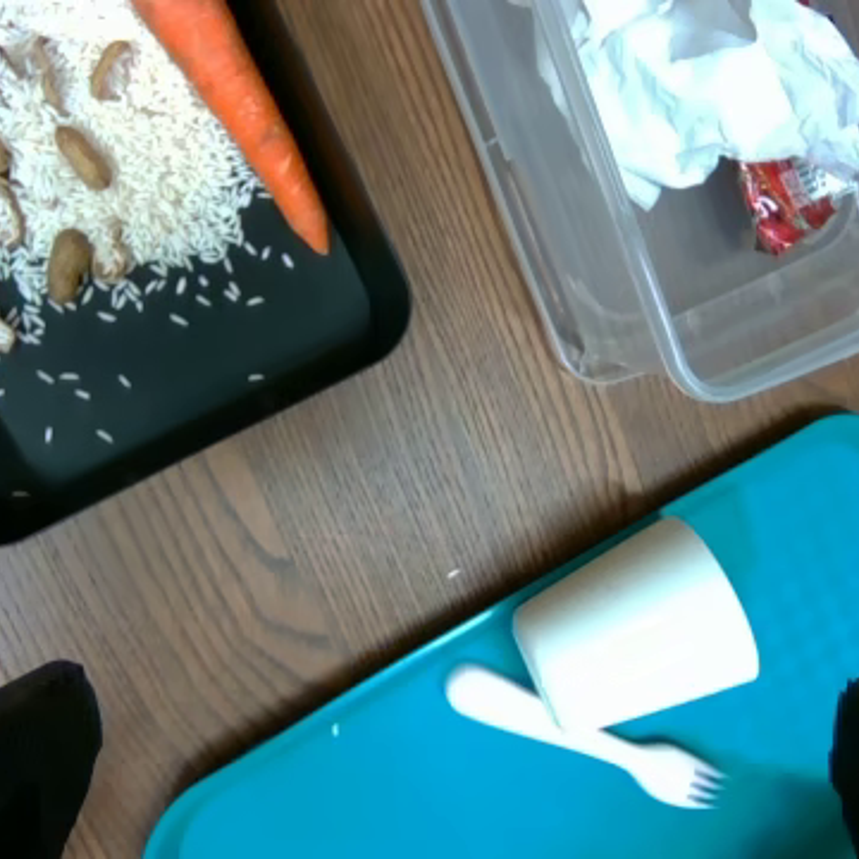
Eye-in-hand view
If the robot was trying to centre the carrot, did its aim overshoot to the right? yes
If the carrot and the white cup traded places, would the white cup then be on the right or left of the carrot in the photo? left
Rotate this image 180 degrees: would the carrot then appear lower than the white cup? yes
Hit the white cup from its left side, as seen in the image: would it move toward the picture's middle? no
